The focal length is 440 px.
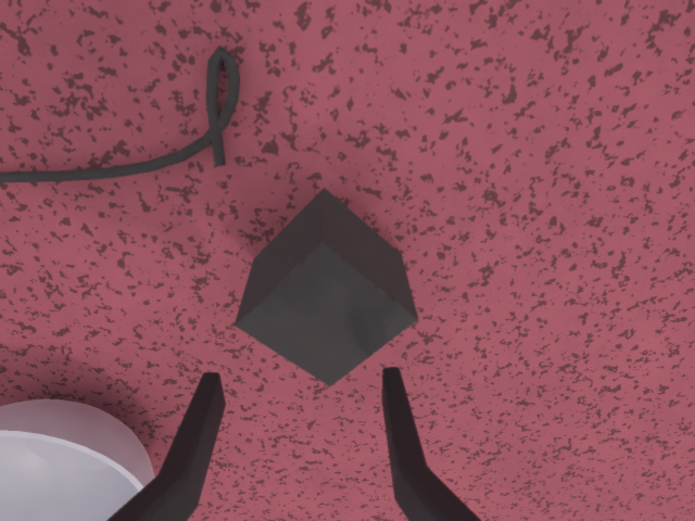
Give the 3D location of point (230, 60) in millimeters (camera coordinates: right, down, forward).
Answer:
(-31, -52, 115)

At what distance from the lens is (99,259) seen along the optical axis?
0.15 meters

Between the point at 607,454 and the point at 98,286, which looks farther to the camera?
the point at 607,454

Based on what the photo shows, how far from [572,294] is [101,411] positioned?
0.19 m

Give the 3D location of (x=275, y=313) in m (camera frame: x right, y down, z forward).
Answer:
(-0.019, 0.014, 0.118)

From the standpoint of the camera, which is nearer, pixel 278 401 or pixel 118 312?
pixel 118 312

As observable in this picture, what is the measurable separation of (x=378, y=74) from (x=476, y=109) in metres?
0.03

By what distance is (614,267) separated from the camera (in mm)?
157

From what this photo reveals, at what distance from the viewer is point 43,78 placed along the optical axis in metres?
0.12

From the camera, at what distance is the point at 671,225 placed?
14.9cm

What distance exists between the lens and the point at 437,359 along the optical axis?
0.585 feet

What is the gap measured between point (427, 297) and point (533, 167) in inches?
2.24

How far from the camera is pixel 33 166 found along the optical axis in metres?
0.13

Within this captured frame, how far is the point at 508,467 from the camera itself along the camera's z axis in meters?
0.22

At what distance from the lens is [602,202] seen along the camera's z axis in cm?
14.4

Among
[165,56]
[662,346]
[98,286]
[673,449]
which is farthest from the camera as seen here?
[673,449]

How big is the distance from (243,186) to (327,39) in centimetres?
4.9

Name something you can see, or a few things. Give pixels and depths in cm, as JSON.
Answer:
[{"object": "bowl", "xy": [63, 470], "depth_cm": 20.1}, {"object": "block", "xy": [327, 291], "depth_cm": 11.5}]
